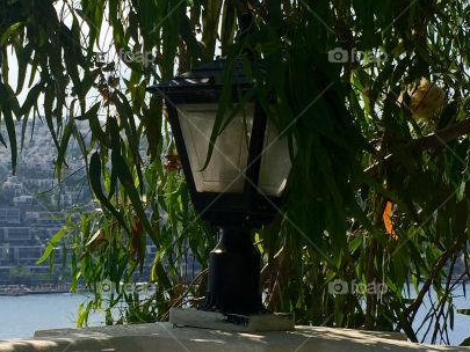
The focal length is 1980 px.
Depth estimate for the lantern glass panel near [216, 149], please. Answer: Looks like 293.0 cm.
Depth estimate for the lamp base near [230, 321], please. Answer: Looks like 271.8 cm.
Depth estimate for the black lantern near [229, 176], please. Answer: Looks like 292.3 cm.
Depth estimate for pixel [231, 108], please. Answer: Looks like 293.2 cm.
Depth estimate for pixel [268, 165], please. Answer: Looks like 293.2 cm.
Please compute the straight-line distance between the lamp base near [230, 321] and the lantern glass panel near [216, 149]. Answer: My estimate is 32.4 cm.
